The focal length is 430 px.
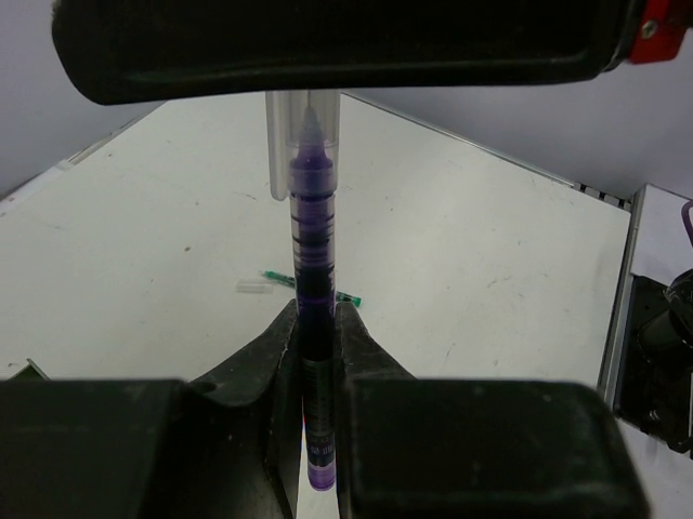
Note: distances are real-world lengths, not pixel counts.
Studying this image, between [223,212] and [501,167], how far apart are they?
0.418 metres

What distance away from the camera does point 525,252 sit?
1.819ft

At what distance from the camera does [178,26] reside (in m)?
0.063

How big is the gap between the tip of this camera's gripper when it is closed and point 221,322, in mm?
338

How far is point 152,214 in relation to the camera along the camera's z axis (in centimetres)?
53.6

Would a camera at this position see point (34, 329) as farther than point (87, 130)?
No

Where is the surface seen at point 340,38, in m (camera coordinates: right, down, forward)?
(0.000, -0.035, 0.065)

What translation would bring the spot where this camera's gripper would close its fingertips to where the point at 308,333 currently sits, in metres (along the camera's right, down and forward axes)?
(-0.003, 0.001, -0.039)

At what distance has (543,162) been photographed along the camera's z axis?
2.262 feet

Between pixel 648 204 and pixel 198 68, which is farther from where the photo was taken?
pixel 648 204

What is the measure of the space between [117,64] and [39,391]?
5.3cm

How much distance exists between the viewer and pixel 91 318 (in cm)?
45.0

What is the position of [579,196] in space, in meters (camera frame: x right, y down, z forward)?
(0.359, -0.100, 0.627)

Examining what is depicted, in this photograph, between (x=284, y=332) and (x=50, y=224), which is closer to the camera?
(x=284, y=332)

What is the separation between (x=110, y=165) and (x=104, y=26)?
1.942 ft

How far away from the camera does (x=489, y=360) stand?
18.24 inches

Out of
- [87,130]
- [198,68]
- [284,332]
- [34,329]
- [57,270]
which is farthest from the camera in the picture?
[87,130]

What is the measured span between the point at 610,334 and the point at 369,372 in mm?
523

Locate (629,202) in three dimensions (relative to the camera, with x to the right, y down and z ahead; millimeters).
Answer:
(451, -94, 651)

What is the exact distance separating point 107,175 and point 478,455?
0.638m

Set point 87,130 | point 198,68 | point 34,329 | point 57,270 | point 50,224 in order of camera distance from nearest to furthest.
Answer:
point 198,68, point 34,329, point 57,270, point 50,224, point 87,130

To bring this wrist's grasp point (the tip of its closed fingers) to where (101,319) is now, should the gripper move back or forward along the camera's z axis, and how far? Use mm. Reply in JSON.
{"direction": "forward", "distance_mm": 301}

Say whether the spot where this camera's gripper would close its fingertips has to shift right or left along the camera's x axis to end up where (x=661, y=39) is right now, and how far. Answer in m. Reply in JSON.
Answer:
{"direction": "right", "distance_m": 0.051}

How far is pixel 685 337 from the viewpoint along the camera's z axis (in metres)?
0.425

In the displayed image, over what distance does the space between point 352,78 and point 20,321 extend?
0.510 metres

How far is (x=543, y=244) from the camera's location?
1.852 feet

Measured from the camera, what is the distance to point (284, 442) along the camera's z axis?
0.248ft
